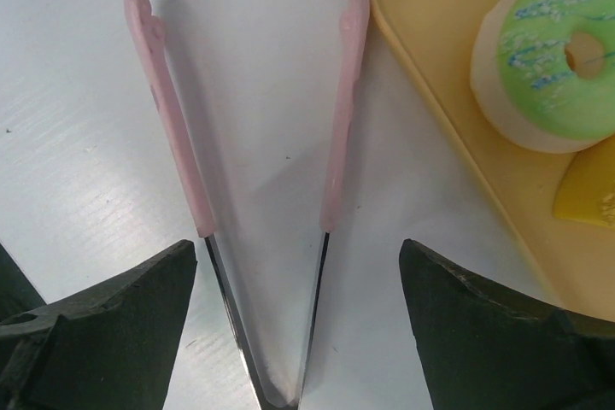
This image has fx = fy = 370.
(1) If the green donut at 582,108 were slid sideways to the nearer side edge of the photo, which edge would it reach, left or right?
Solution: right
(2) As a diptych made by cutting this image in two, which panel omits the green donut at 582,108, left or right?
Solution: left
